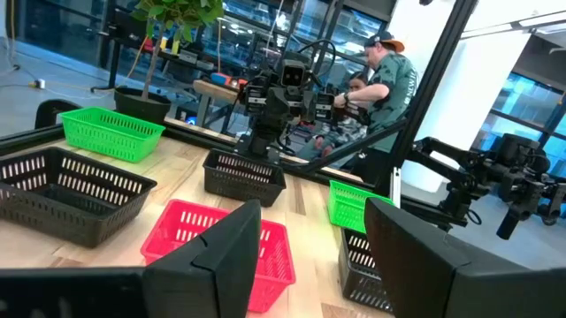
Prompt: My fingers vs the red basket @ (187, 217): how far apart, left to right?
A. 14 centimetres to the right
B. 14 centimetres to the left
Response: B. 14 centimetres to the left

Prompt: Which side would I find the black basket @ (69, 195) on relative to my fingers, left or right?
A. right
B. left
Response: B. left

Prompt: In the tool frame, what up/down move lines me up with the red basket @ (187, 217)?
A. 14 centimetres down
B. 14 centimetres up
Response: A. 14 centimetres down

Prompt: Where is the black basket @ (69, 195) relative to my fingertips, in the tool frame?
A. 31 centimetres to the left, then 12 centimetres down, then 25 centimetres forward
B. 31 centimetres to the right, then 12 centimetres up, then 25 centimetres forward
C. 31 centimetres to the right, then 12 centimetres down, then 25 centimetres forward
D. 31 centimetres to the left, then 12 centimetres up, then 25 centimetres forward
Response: A. 31 centimetres to the left, then 12 centimetres down, then 25 centimetres forward

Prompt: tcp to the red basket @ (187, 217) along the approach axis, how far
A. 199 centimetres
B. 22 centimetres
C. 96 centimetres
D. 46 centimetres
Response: B. 22 centimetres

